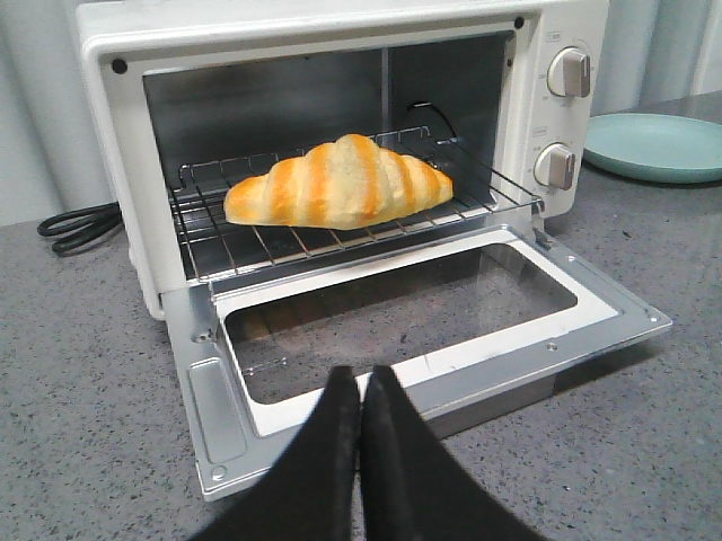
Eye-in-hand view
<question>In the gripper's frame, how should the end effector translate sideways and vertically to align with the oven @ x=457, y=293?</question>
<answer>right: 7.9 centimetres; down: 11.3 centimetres</answer>
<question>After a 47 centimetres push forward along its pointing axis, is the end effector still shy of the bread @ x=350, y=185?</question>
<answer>no</answer>
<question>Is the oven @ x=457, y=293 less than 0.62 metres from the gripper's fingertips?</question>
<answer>yes</answer>
